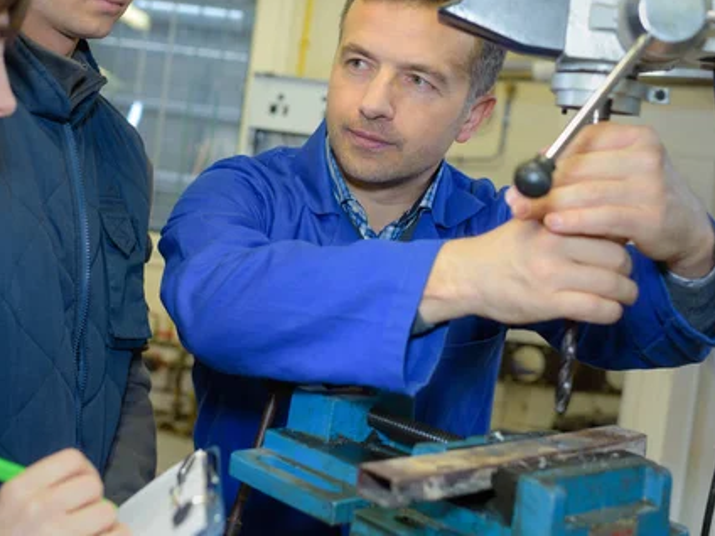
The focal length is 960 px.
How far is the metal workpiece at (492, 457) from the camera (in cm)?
60.2
